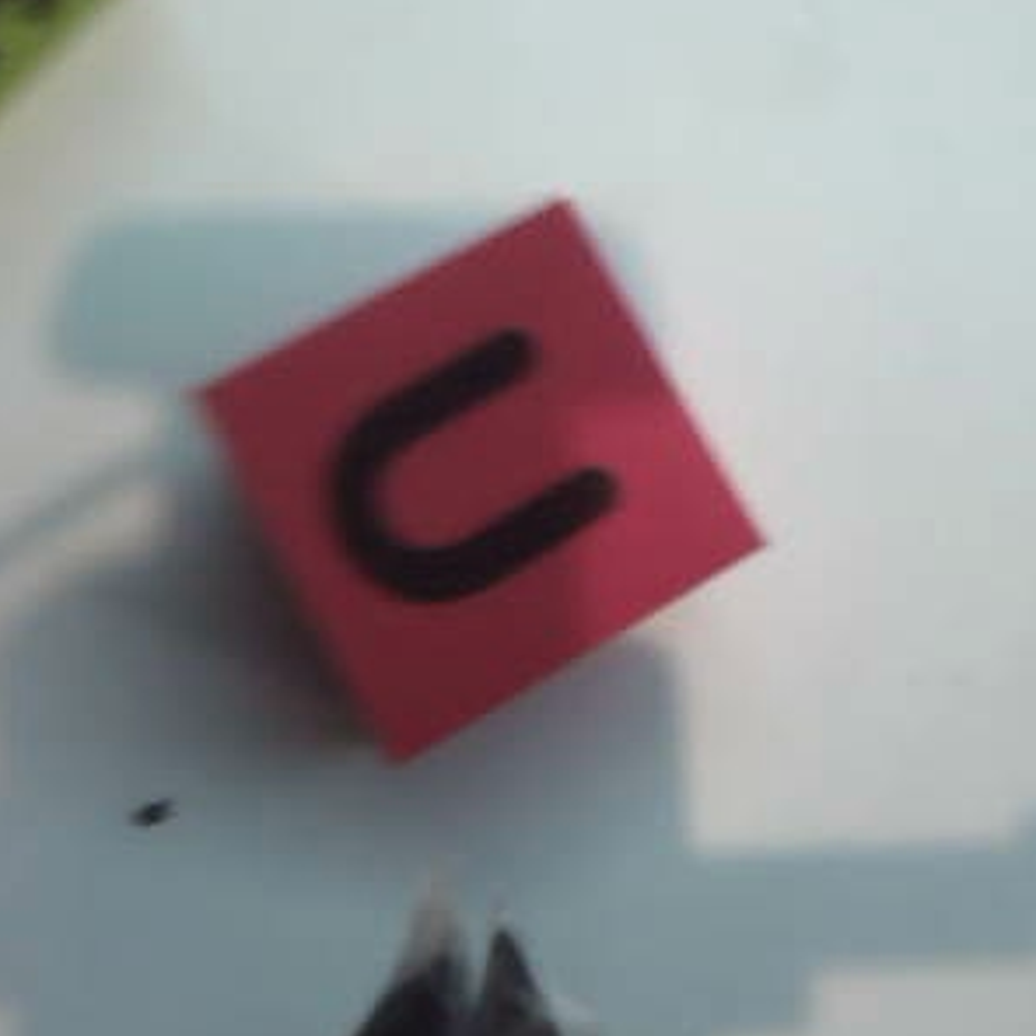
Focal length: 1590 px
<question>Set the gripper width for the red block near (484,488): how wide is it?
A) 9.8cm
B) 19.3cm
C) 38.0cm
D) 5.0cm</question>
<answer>D</answer>
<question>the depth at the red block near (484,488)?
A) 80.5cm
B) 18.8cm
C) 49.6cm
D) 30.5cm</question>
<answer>B</answer>
